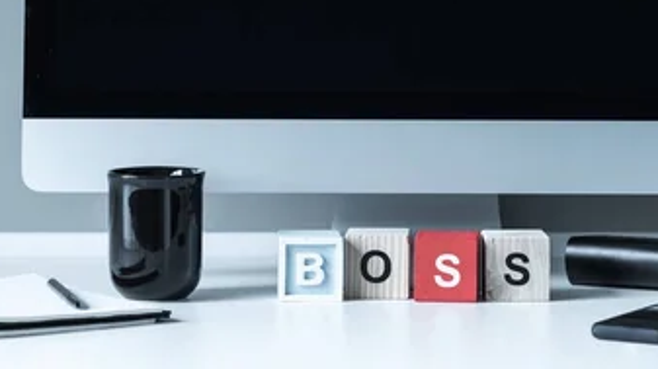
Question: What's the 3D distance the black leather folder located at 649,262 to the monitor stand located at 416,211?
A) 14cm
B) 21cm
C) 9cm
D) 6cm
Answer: B) 21cm

